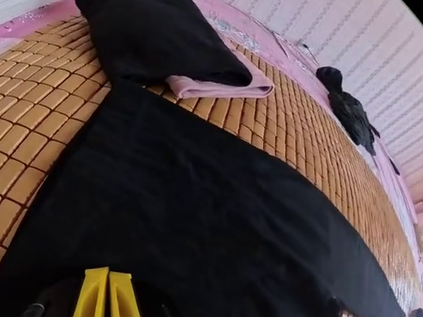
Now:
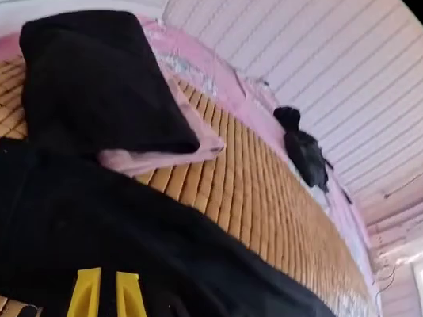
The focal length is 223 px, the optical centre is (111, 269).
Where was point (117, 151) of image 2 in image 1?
[183, 77]
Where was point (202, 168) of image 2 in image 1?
[256, 103]
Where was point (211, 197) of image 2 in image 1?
[266, 127]
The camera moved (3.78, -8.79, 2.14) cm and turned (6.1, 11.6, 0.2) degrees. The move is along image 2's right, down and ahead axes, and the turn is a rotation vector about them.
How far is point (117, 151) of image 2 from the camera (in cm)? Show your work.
Same point in image 1: (183, 77)
Lens distortion: too large to triangulate
Depth ≈ 23.0 cm
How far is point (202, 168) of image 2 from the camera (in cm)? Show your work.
Same point in image 1: (256, 103)
Lens distortion: too large to triangulate
Depth ≈ 32.6 cm
